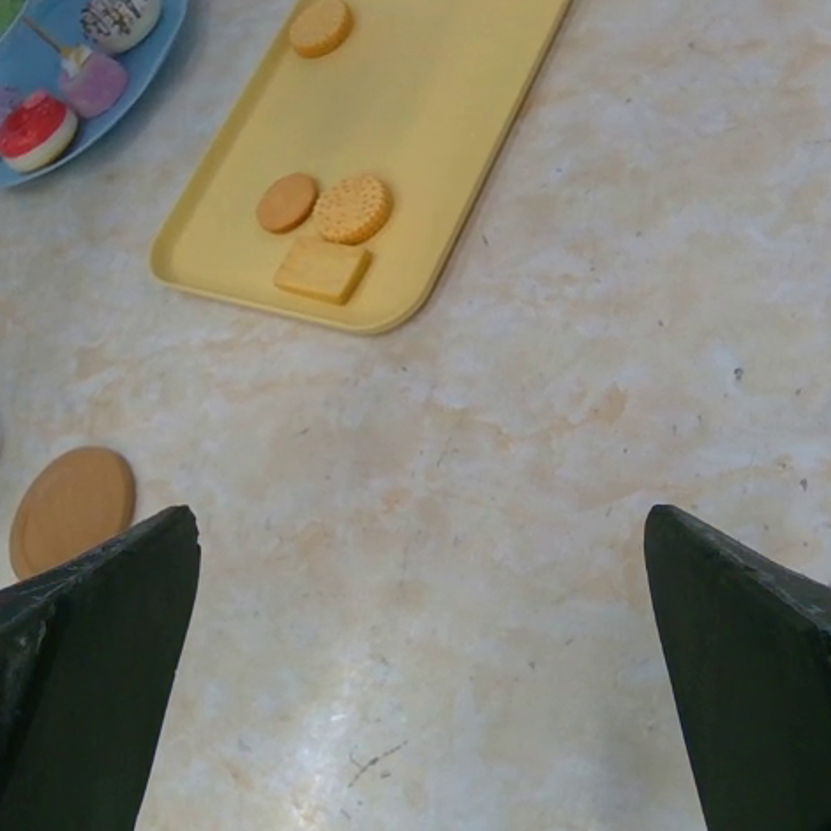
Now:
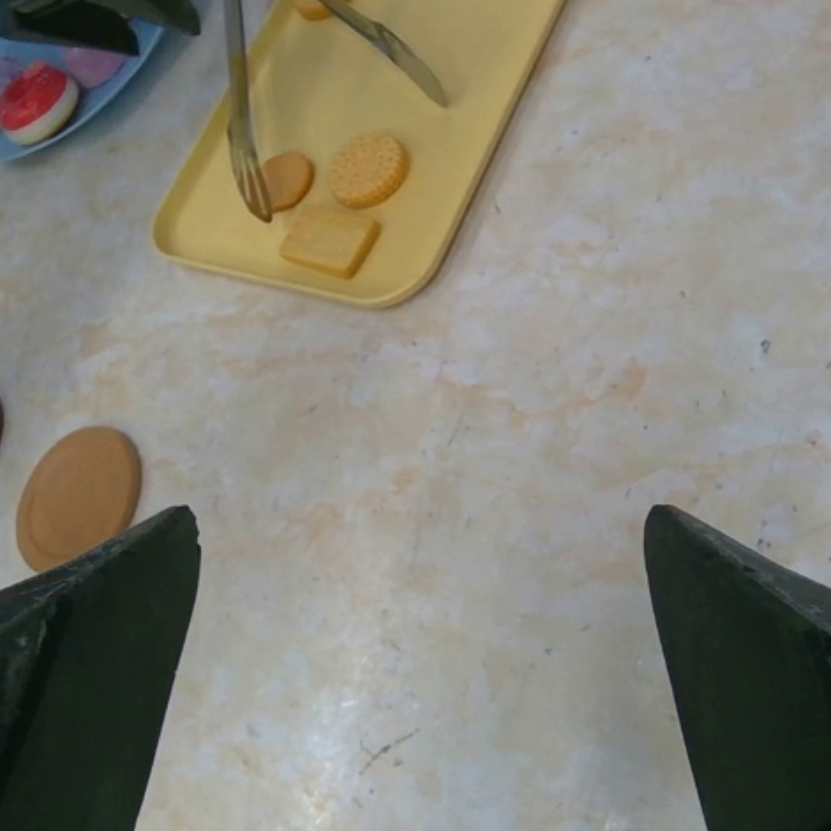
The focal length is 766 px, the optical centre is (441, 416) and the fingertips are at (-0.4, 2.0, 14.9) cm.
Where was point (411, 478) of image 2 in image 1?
[400, 498]
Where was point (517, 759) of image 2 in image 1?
[502, 770]
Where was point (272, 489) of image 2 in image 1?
[264, 509]
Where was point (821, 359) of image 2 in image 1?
[790, 386]
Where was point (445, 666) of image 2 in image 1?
[432, 679]
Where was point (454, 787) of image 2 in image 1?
[441, 798]
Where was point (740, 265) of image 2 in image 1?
[715, 297]
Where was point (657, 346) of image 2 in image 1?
[636, 373]
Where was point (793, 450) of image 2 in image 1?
[764, 472]
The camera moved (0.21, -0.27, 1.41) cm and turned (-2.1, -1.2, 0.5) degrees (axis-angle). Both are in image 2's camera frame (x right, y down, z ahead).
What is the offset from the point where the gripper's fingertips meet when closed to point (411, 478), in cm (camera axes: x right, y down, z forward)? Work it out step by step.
In image 1: (400, 498)
Lens distortion: small
Without the rotation = (400, 498) rotated by (2.1, 1.2, -0.5) degrees = (417, 470)
Disparity in y = 470 - 478 = -8 px, too small to triangulate
Depth by eye ≈ 36.2 cm
Right of the camera = (x - centre x) × depth / focal length = (411 - 441) × 36.2 / 766 = -1.4 cm
Down from the camera = (y - centre y) × depth / focal length = (478 - 416) × 36.2 / 766 = 2.9 cm
Offset = (right, down, depth) - fingertips = (-1.4, 2.9, 36.2) - (-0.4, 2.0, 14.9) = (-1.0, 0.9, 21.3) cm
If I closed now, would that point be between the fingertips? no
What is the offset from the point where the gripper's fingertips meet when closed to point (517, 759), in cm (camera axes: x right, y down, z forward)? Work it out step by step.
In image 1: (502, 770)
Lens distortion: small
Without the rotation = (502, 770) rotated by (2.1, 1.2, -0.5) degrees = (520, 737)
Disparity in y = 737 - 759 = -22 px
Pixels from centre = 737 - 416 = 321 px
Depth = (focal length × move down - pixels from centre × move ahead) / disparity = (766 × (-0.27) - 321 × 1.41) / (-22) = (-206.82 - 452.61) / (-22) = -659.43 / (-22) = 30.0 cm
Right of the camera = (x - centre x) × depth / focal length = (517 - 441) × 30.0 / 766 = 3.0 cm
Down from the camera = (y - centre y) × depth / focal length = (759 - 416) × 30.0 / 766 = 13.4 cm
Offset = (right, down, depth) - fingertips = (3.0, 13.4, 30.0) - (-0.4, 2.0, 14.9) = (3.4, 11.4, 15.1) cm
If I closed now, would that point be between the fingertips? no
